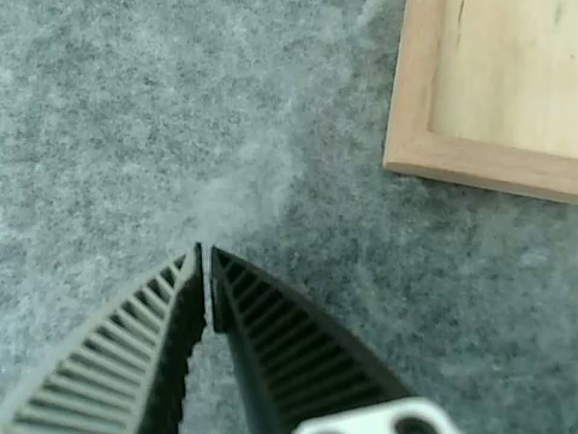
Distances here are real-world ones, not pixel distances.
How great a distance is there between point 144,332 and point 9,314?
0.235 ft

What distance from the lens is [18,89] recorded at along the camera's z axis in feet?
0.527

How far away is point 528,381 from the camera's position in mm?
150

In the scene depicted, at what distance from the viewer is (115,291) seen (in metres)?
0.150

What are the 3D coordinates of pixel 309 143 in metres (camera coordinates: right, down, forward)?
(0.006, -0.022, 0.160)

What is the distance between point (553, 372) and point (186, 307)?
101mm

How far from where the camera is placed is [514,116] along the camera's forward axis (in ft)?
0.528

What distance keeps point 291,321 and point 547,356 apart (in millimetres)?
86

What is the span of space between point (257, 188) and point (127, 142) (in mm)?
41

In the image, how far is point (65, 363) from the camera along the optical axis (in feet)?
0.299

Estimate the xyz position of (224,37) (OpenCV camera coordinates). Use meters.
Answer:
(-0.020, -0.056, 0.166)

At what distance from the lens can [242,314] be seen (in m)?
0.106

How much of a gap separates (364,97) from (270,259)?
2.21 inches

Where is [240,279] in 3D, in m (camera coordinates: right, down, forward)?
(-0.010, 0.013, 0.115)

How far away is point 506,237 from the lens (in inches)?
6.17

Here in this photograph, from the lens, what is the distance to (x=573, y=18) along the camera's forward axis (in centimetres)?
16.7

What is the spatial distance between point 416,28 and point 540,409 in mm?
109

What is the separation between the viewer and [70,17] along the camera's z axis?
0.542ft
